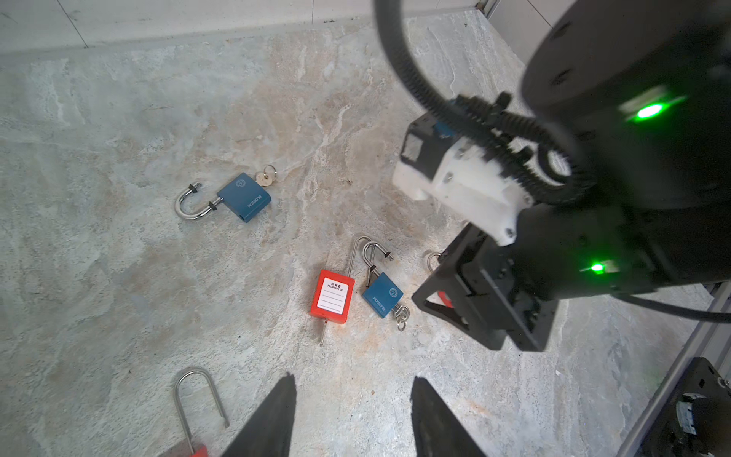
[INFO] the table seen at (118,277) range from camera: 24.7 cm
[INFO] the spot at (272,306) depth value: 27.1 cm
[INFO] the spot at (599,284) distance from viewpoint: 13.0 cm
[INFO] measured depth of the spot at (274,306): 27.2 cm
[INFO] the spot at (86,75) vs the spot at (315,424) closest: the spot at (315,424)
